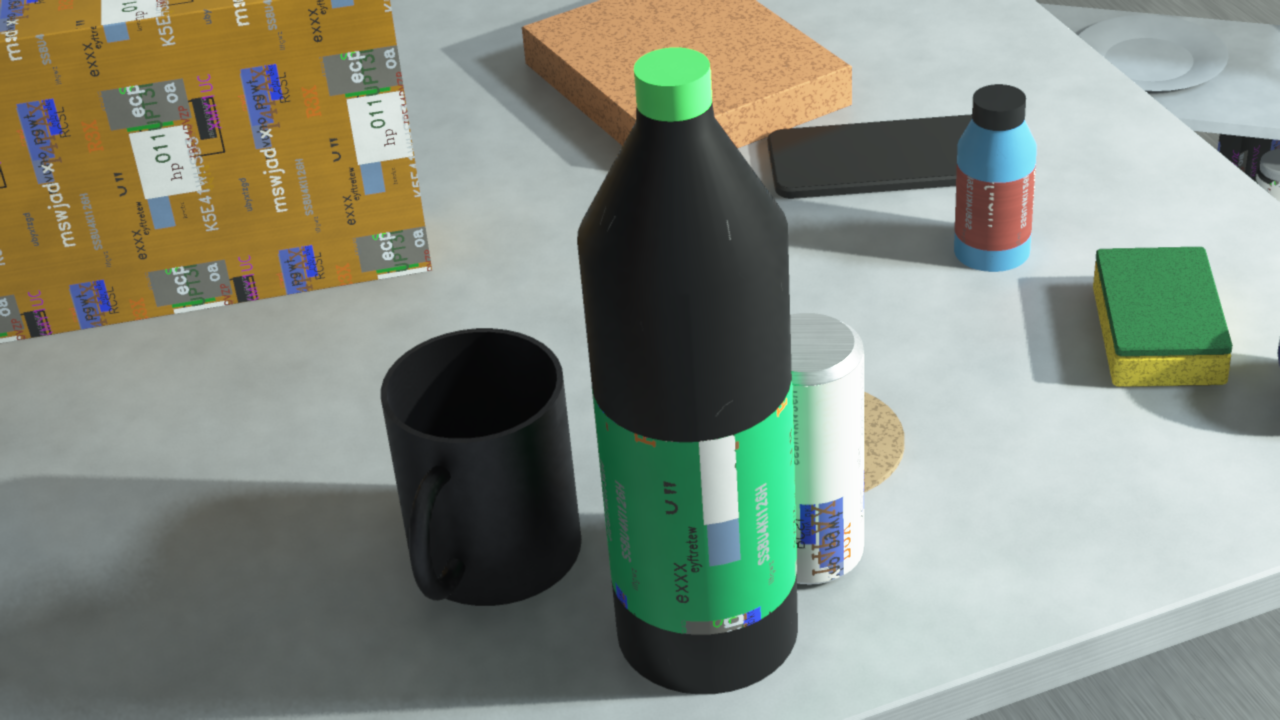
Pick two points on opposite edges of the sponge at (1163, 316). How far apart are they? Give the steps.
Real size ≈ 6.6 cm
Opposite edges: (1099, 318), (1223, 315)
Size in pixels = √((1223 − 1099)² + (318 − 315)²) = 124 px
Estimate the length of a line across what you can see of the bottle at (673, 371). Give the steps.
Real size ≈ 8.6 cm
Opposite edges: (591, 375), (791, 366)
Size in pixels = √((791 − 591)² + (375 − 366)²) = 200 px
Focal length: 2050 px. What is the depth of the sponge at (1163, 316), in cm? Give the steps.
Depth = focal length × real size ÷ size in pixels = 2050 × 6.6 ÷ 124 = 109.1 cm
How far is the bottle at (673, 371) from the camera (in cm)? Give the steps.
Depth = focal length × real size ÷ size in pixels = 2050 × 8.6 ÷ 200 = 88.2 cm
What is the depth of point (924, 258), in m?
1.224
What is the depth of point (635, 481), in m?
0.889
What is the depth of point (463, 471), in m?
0.961
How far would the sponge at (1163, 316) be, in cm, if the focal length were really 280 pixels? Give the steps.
Depth = focal length × real size ÷ size in pixels = 280 × 6.6 ÷ 124 = 14.9 cm
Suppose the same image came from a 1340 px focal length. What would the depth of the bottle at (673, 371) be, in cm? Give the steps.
Depth = focal length × real size ÷ size in pixels = 1340 × 8.6 ÷ 200 = 57.6 cm
